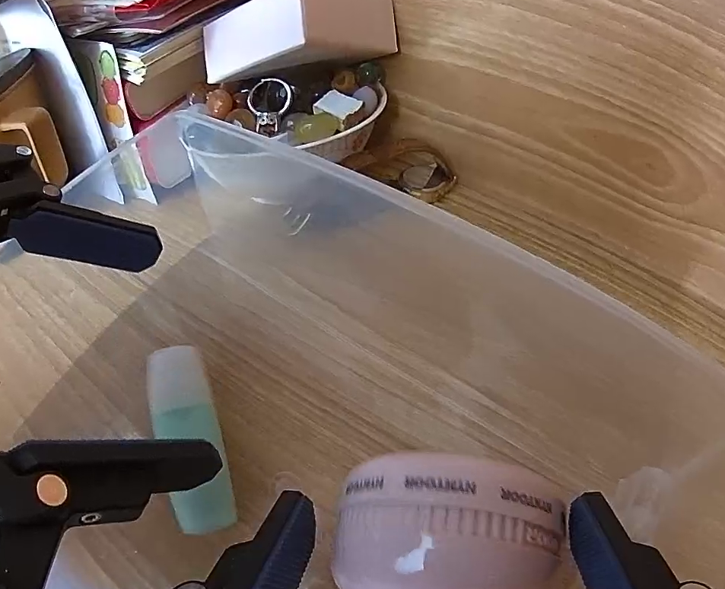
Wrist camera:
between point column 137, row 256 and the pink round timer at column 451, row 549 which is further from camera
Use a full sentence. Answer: Seen from the camera, of point column 137, row 256 and the pink round timer at column 451, row 549 the further one is point column 137, row 256.
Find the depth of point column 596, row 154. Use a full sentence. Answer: The depth of point column 596, row 154 is 20.9 cm.
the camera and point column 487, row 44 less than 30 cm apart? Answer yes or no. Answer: Yes
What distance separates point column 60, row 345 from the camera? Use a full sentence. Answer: From the viewpoint of this photo, point column 60, row 345 is 20.6 cm away.
